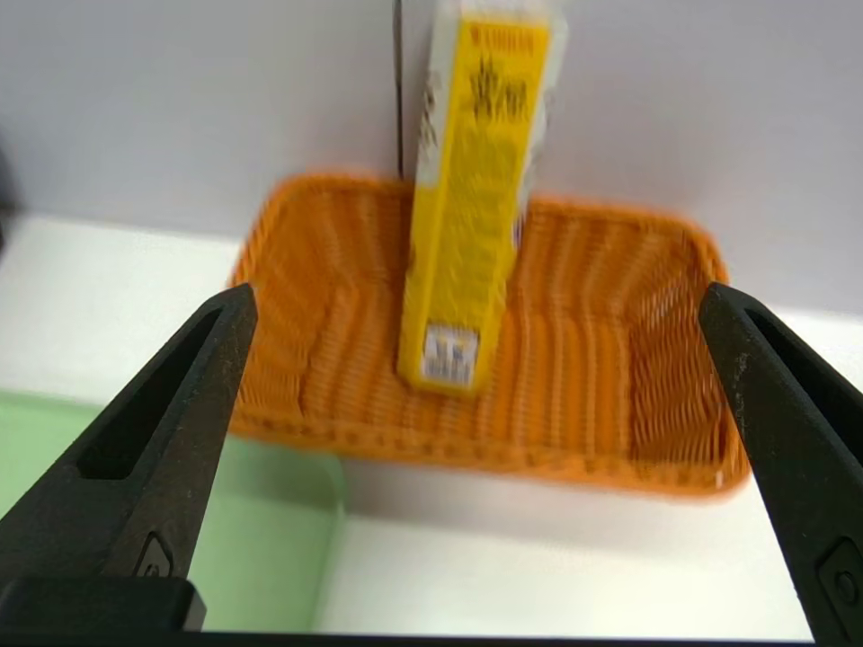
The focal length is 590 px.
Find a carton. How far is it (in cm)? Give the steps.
Location: (475, 208)
Edge pixels: (414, 182), (525, 202)
Span in pixels = √((525 - 414)² + (202 - 182)²) = 113 px
Real span ≈ 5.8 cm
Distance from the camera = focal length × real span / span in pixels = 590 × 5.8 / 113 = 30.3 cm
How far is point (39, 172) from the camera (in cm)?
45.8
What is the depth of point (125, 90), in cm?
38.3
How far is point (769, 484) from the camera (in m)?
0.09
